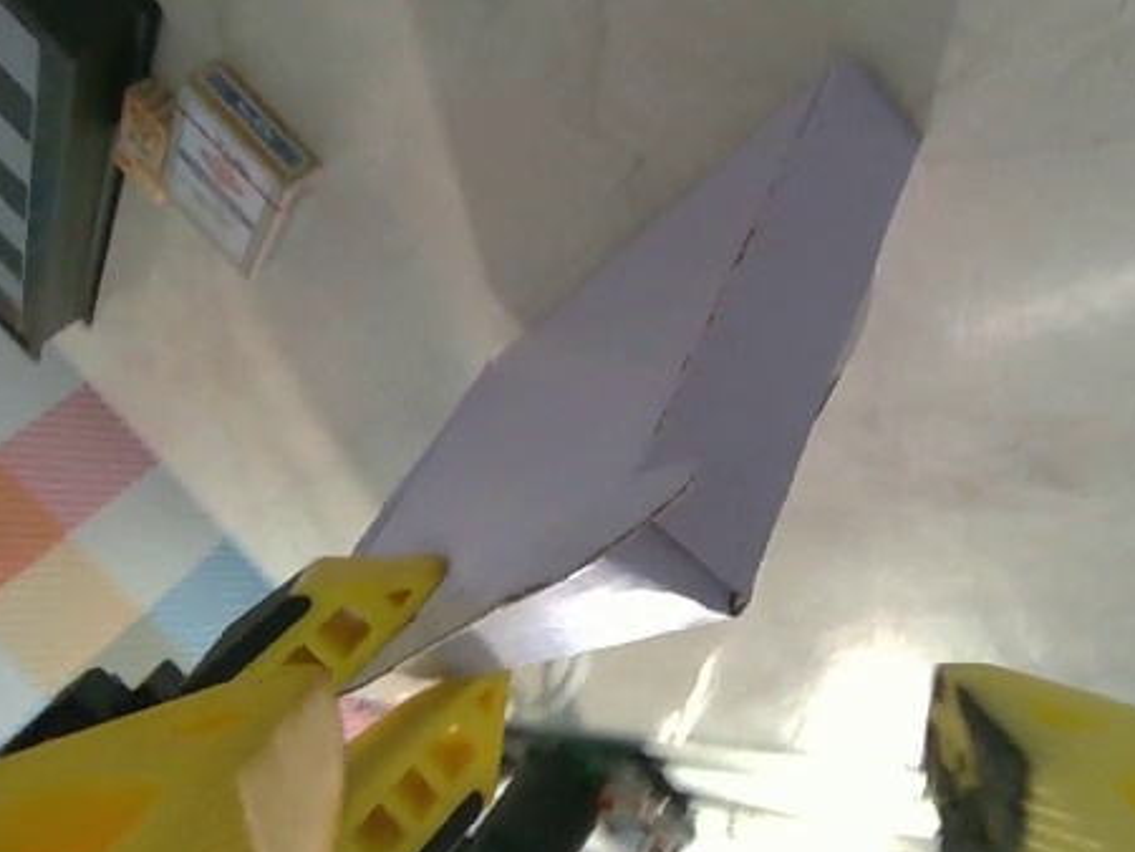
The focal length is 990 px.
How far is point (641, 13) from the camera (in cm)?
26.4
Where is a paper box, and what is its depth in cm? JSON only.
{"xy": [601, 490], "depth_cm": 18.0}
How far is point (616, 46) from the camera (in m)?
0.276
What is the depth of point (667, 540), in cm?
16.1
